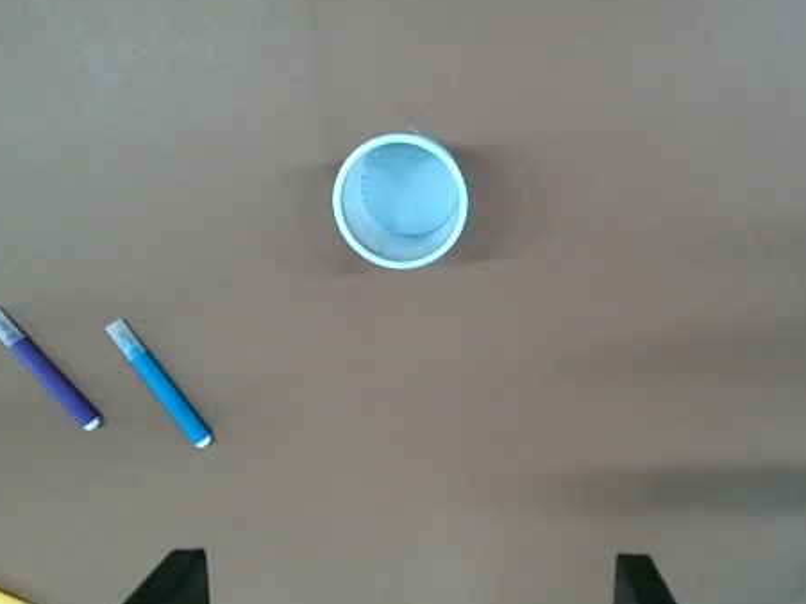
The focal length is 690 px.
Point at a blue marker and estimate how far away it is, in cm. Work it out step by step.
Position in the image: (129, 343)
Edges: (112, 322), (206, 444)
Span in the image = sqrt((206 - 112)^2 + (444 - 322)^2) = 154 px
True span: about 13.3 cm
Distance from the camera = focal length * true span / span in the image = 690 * 13.3 / 154 = 59.6 cm
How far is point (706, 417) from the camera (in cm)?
61.2
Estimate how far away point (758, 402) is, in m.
0.607
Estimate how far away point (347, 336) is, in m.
0.594
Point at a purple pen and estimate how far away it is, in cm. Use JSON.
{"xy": [2, 326], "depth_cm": 58.7}
